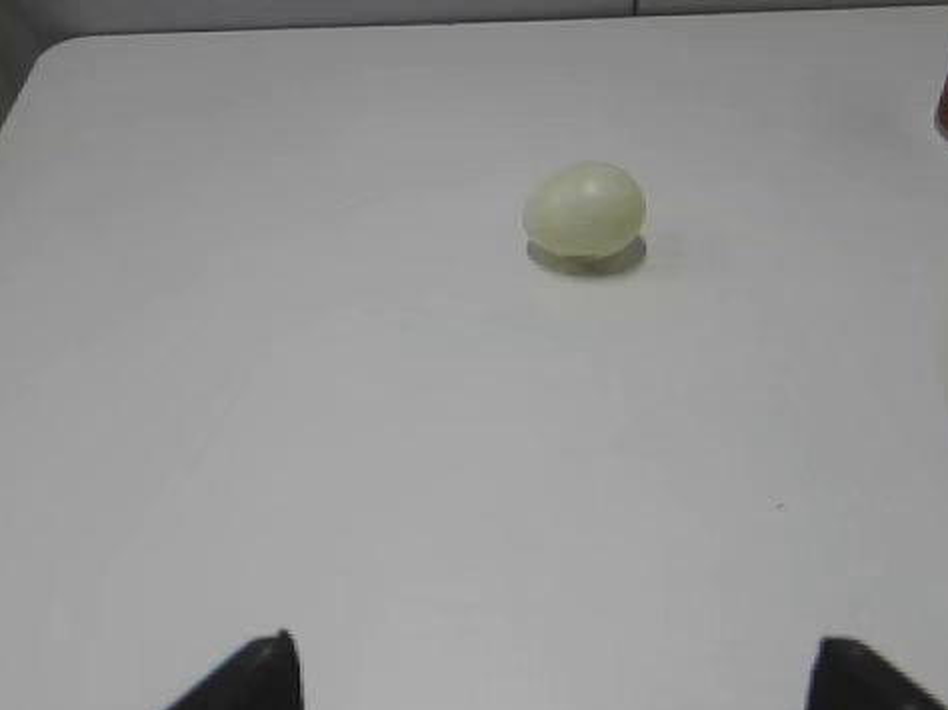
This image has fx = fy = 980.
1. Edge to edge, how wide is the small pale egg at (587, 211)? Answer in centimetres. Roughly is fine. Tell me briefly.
The real-world width of the small pale egg at (587, 211) is close to 6 cm.
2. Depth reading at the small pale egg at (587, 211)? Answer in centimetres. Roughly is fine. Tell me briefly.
The camera is separated from the small pale egg at (587, 211) by 45 cm.
